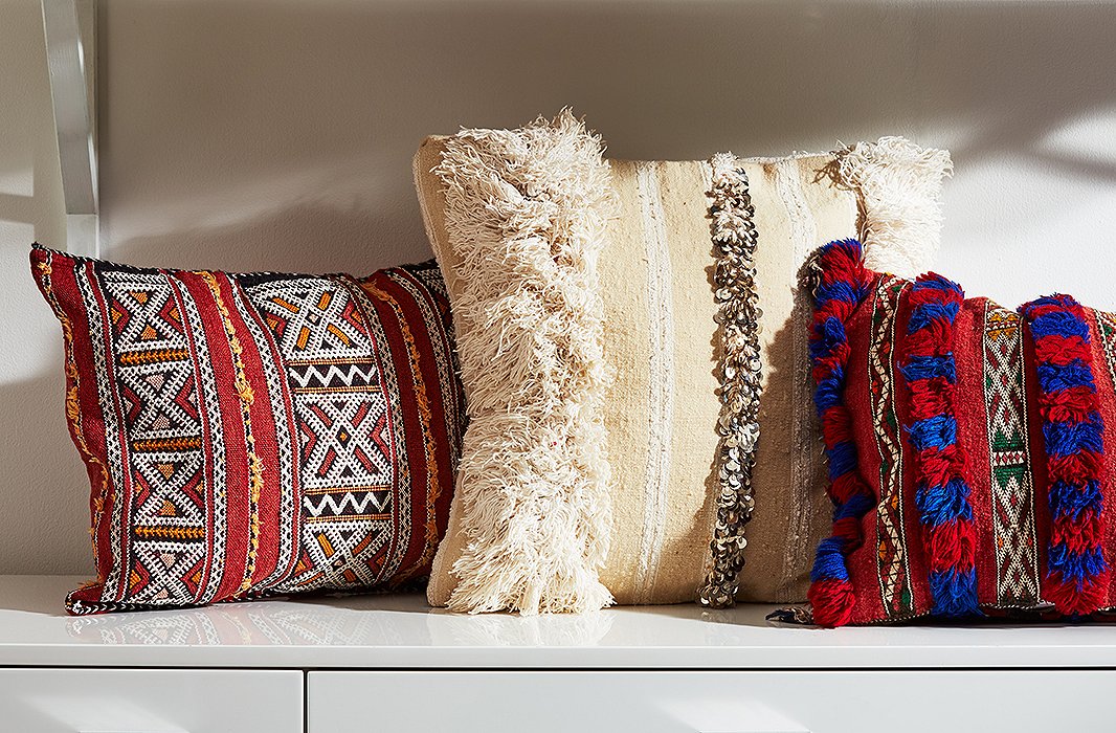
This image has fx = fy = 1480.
Give me the width of the silver sequin strip located at (x=734, y=374), please.
=> ~4 cm
So how long's the silver sequin strip located at (x=734, y=374)?
=> ~44 cm
